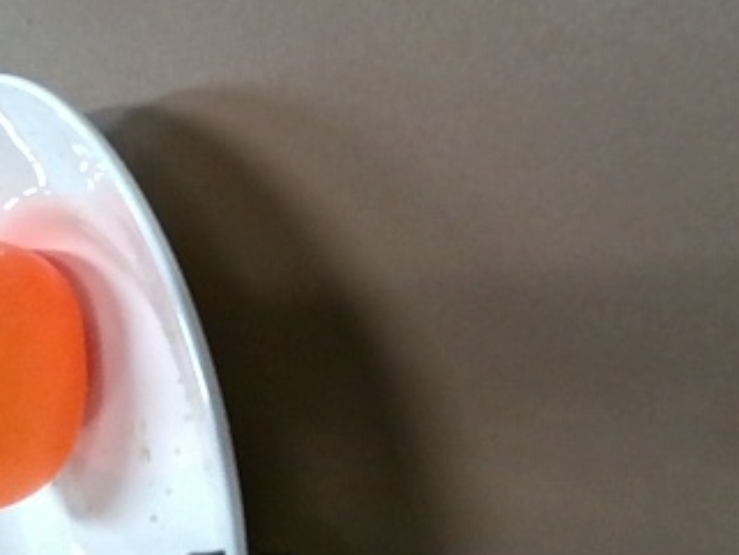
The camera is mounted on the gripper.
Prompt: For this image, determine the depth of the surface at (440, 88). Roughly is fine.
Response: About 152 millimeters from the camera.

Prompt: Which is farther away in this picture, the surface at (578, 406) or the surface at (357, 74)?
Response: My answer is the surface at (357, 74).

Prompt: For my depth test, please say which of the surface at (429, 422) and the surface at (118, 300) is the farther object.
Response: the surface at (118, 300)

